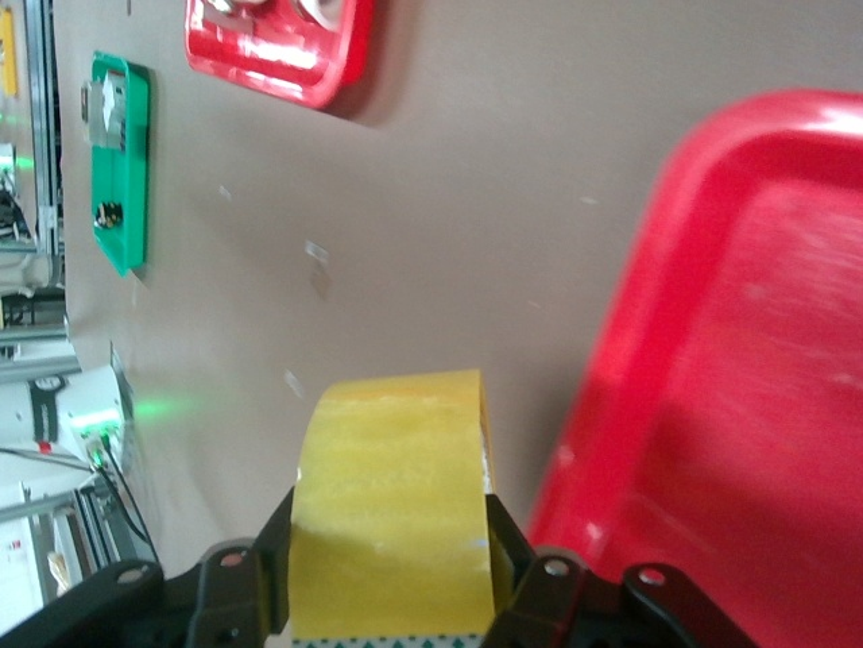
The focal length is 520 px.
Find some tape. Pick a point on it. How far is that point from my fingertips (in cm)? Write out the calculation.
Where the fingertips would meet: at (400, 516), depth: about 16.4 cm
Tape: at (391, 560), depth: about 13.0 cm
Ahead = object depth - fingertip depth = 13.0 - 16.4 = -3.4 cm
Right of the fingertips: about 0.0 cm
Down from the fingertips: about -0.1 cm
Total distance = sqrt(ahead^2 + right^2 + down^2) = sqrt((-3.4)^2 + 0.0^2 + (-0.1)^2) = 3.4 cm
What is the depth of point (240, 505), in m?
0.619
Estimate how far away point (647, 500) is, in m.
0.236
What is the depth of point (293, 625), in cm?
12.9
